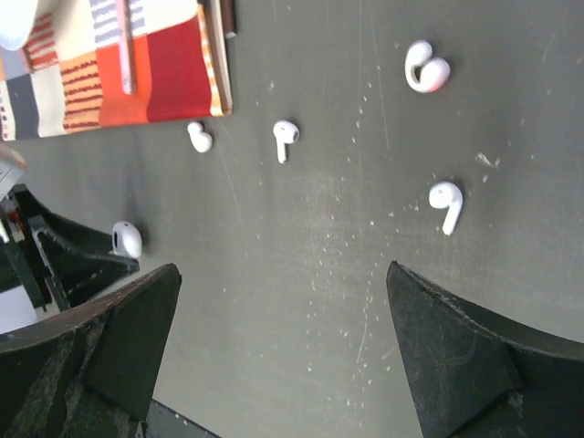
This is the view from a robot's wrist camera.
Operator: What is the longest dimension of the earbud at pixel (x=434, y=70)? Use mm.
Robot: 29
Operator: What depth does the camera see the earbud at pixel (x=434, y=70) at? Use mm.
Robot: 198
